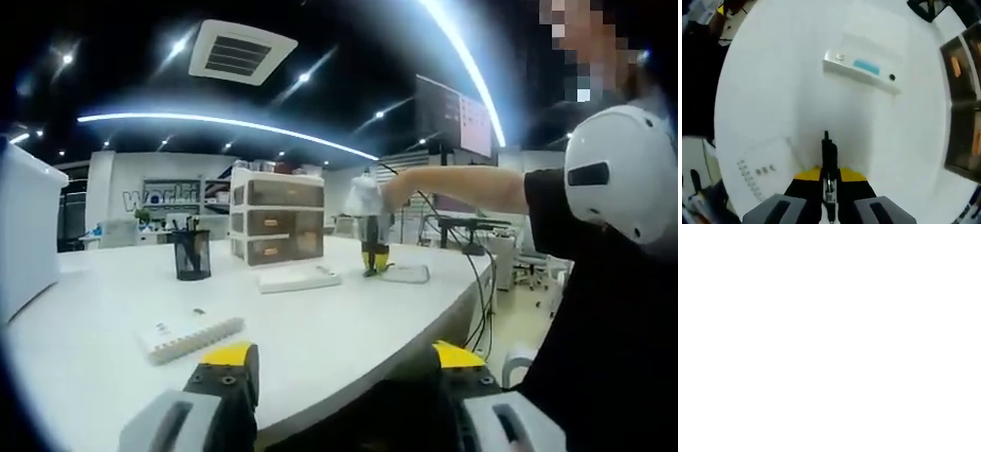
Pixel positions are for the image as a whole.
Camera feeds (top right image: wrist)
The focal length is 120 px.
Distance from camera to point column 880, row 175: does it exceed 0.07 meters? yes
Does the spiral notepad at column 760, row 169 sit beyond the 0.2 meters mark from the camera? no
Tell me the distance from the camera to the teal label at column 867, row 67. Tell me briefly. 0.11 meters from the camera.
